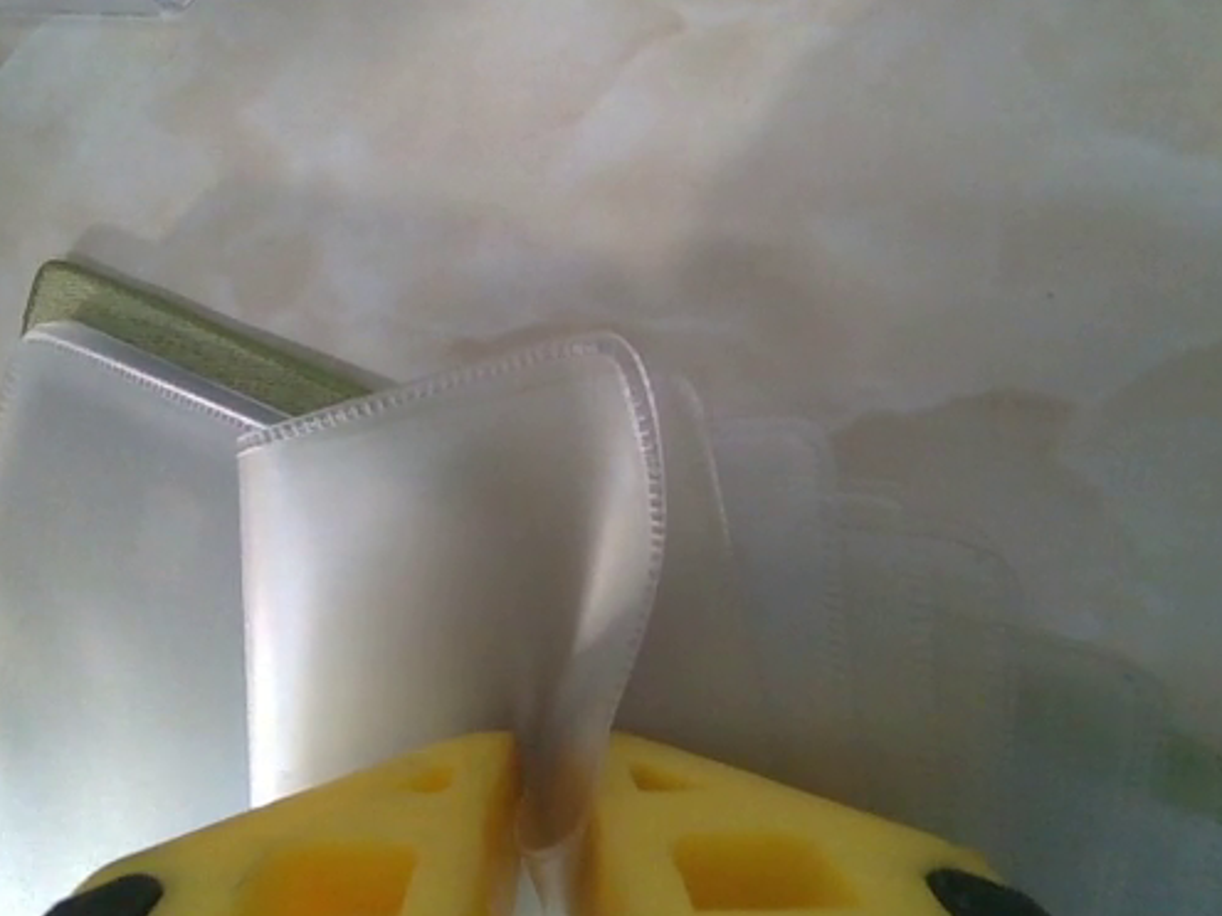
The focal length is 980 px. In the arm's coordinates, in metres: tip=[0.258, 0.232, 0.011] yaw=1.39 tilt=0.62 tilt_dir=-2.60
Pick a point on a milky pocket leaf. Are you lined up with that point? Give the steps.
Milky pocket leaf: at (428, 598)
Where the gripper would land, going straight down: (557, 775)
Offset right in the picture ≈ -0.015 m
Offset up in the picture ≈ 0.016 m
Picture right, in the arm's axes = (cos(yaw), sin(yaw)) = (cos(1.39), sin(1.39)) = (0.180, 0.984)
Picture up, in the arm's axes = (-sin(yaw), cos(yaw)) = (-0.984, 0.180)
Move = offset right × picture right + offset up × picture up = -0.015 × (0.180, 0.984) + 0.016 × (-0.984, 0.180) = (-0.018, -0.012) m
Target = tip + move = (0.258, 0.232) + (-0.018, -0.012) = (0.240, 0.220) m
Length of the move = √((-0.018)² + (-0.012)²) = 0.022 m
Lined up (within 0.02 m)? 0.022 ≥ 0.02, so no
